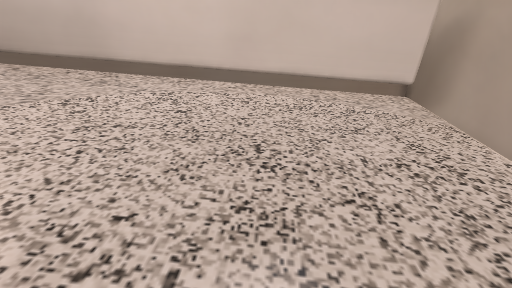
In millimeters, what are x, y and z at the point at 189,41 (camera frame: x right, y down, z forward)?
(-139, -214, 540)

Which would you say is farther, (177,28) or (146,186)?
(177,28)

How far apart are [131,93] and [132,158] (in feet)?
0.761

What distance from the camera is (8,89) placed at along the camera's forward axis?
41.5 cm

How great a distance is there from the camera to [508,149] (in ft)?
1.527

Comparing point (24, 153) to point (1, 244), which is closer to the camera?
point (1, 244)

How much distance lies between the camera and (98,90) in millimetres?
442

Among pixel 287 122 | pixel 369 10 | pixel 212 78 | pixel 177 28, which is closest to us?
pixel 287 122

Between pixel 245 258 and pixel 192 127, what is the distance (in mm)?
207

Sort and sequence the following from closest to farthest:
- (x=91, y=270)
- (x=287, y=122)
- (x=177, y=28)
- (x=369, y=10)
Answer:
(x=91, y=270) → (x=287, y=122) → (x=369, y=10) → (x=177, y=28)

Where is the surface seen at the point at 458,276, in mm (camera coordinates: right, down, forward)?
(121, 79, 154)

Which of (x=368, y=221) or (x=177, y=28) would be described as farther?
(x=177, y=28)

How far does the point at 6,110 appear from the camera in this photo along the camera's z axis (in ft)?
1.107

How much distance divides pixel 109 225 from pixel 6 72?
554 millimetres

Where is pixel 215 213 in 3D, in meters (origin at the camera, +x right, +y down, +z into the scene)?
(-0.030, 0.051, 0.189)

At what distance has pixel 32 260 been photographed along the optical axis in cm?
14.6

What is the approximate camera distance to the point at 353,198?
0.709ft

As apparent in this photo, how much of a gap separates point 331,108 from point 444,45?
470 mm

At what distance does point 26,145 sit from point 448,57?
84.1 centimetres

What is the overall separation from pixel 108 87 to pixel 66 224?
0.358 meters

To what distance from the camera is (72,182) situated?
8.31 inches

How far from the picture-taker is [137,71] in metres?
0.876

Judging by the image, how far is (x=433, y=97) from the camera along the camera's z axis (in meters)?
0.694
